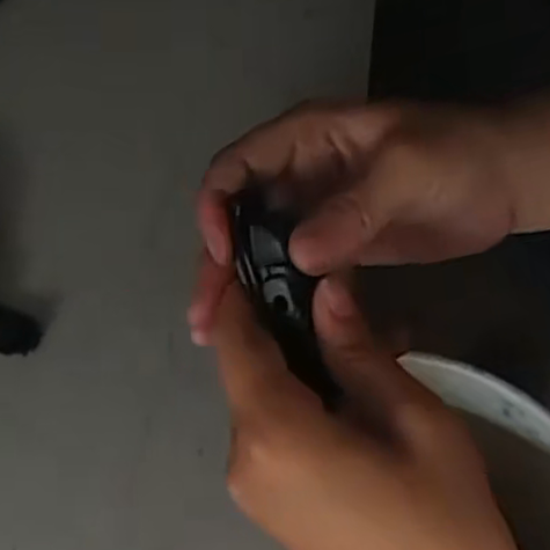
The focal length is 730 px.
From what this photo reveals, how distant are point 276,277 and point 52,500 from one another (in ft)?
0.468

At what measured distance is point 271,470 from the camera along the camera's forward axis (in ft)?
0.720

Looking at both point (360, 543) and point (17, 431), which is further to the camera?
point (17, 431)

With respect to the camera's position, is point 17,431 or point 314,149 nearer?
point 314,149

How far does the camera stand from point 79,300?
340mm

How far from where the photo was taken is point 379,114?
266 millimetres

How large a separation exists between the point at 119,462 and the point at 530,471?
0.413m

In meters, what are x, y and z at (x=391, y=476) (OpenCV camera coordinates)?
(0.030, 0.053, 0.214)

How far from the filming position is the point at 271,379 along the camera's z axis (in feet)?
0.754

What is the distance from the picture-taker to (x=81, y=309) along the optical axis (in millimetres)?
338

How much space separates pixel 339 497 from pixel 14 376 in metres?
0.175

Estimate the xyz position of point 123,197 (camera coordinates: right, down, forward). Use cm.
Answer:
(-7.7, -3.9, 36.1)

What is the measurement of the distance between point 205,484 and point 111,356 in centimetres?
6.7

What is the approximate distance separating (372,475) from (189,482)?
0.119 meters

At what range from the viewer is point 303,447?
216 millimetres

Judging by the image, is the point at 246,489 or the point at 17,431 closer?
the point at 246,489

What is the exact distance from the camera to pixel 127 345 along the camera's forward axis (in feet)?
1.079

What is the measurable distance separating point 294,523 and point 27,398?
6.00 inches

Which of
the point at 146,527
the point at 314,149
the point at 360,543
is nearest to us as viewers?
the point at 360,543

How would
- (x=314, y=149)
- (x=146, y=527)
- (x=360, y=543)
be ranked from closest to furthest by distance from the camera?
(x=360, y=543) < (x=314, y=149) < (x=146, y=527)

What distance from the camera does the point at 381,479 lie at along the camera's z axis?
0.214 metres

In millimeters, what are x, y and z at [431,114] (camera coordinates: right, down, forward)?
(56, -60, 270)

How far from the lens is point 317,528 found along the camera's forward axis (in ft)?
0.718
